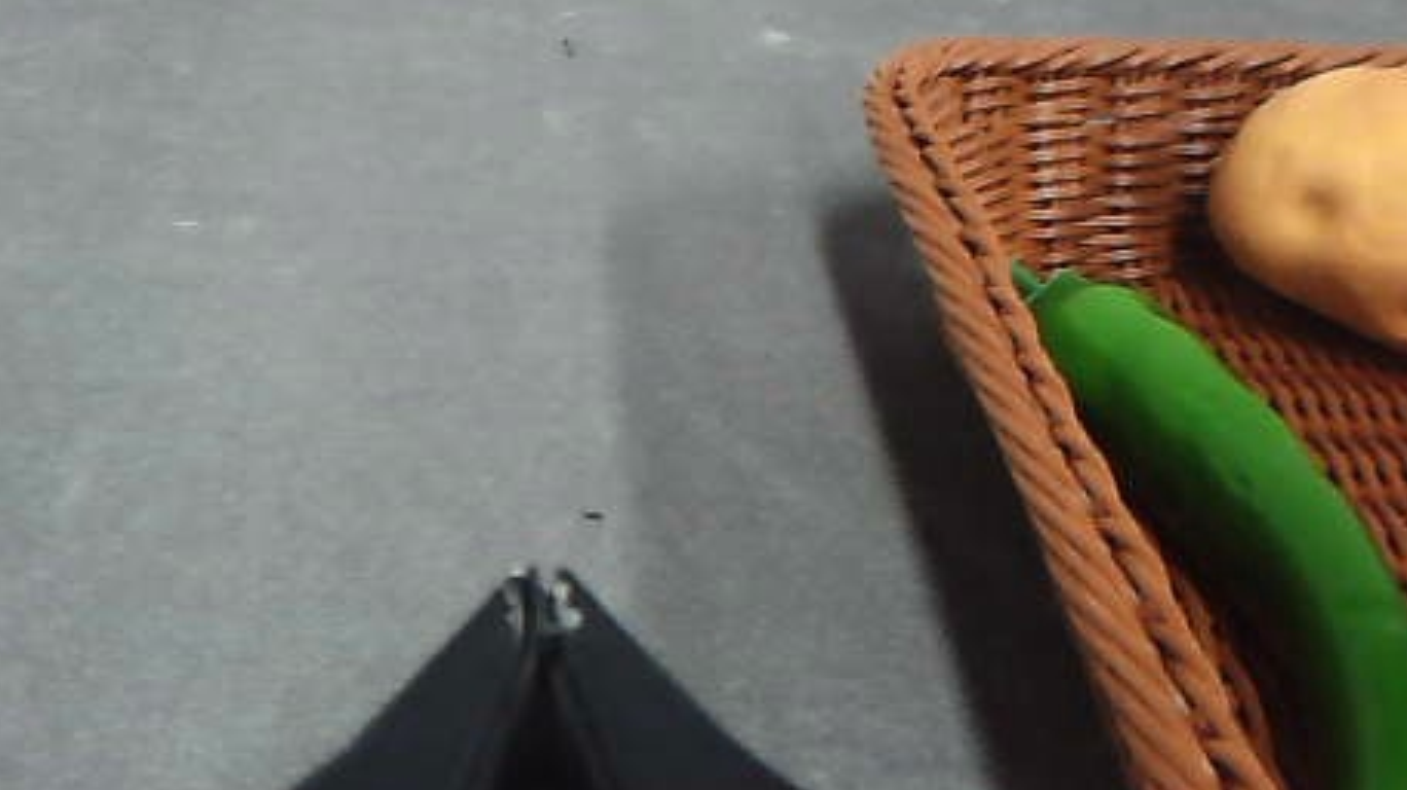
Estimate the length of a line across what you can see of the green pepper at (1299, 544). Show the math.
Actual span ≈ 3.1 cm
Edge pixels: (1205, 592), (1359, 514)
Span in the image = √((1359 - 1205)² + (592 - 514)²) = 173 px
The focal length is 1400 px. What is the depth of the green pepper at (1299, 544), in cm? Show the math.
Distance from the camera = focal length × actual span / span in the image = 1400 × 3.1 / 173 = 25.1 cm
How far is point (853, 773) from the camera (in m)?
0.26
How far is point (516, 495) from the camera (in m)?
0.31
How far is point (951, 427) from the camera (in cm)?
33.5
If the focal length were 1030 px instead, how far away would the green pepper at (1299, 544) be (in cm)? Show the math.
Distance from the camera = focal length × actual span / span in the image = 1030 × 3.1 / 173 = 18.5 cm
